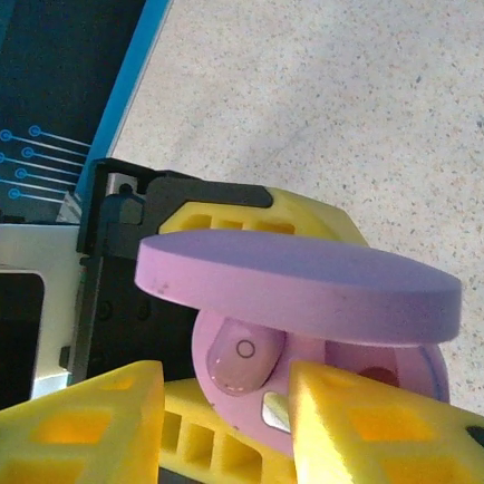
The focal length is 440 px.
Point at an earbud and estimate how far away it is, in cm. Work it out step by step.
Position in the image: (245, 350)
Endpoints: (213, 343), (272, 370)
Size in pixels = √((272 − 213)² + (370 − 343)²) = 65 px
Actual size ≈ 1.6 cm
Distance = focal length × actual size / size in pixels = 440 × 1.6 / 65 = 10.8 cm
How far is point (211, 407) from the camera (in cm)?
11.4
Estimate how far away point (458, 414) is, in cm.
6.6
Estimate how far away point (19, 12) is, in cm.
59.0
